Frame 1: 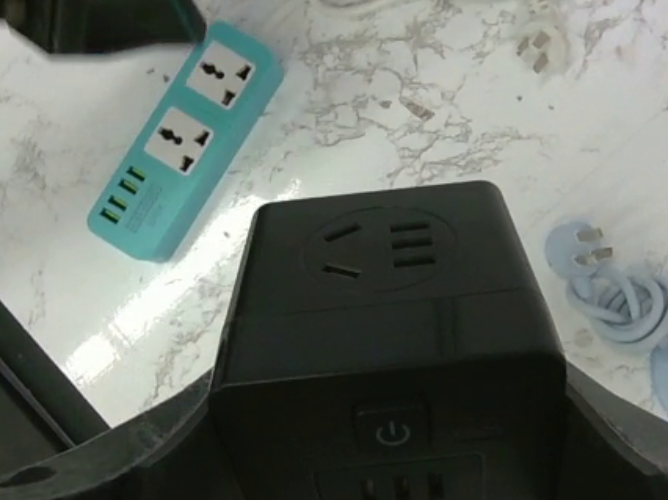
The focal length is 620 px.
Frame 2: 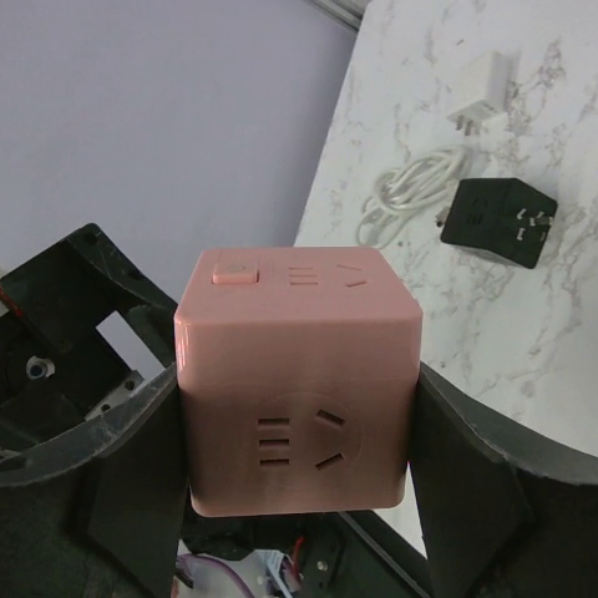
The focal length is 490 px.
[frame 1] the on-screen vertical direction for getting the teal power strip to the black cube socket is down
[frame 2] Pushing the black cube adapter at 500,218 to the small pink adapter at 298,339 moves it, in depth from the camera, closer
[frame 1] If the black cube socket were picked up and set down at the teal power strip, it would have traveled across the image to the left.
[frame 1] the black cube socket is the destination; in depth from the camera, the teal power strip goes closer
